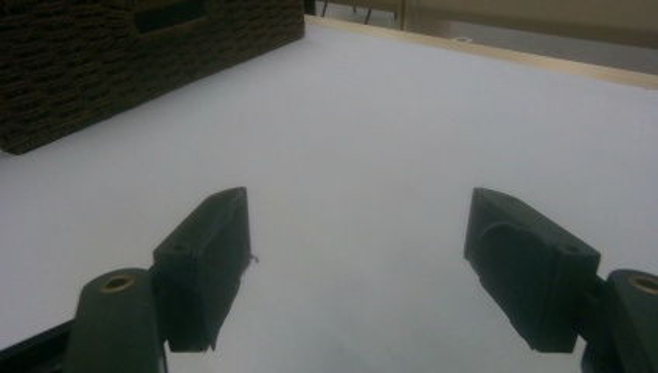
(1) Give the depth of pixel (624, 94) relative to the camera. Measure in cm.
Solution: 29.0 centimetres
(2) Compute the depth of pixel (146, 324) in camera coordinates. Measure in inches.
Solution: 2.1 inches
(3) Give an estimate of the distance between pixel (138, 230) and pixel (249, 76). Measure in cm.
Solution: 26.2 centimetres
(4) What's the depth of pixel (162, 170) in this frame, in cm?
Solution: 28.9 centimetres
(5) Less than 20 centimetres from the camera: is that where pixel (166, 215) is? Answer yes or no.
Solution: no
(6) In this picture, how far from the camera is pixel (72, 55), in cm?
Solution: 29.6 centimetres
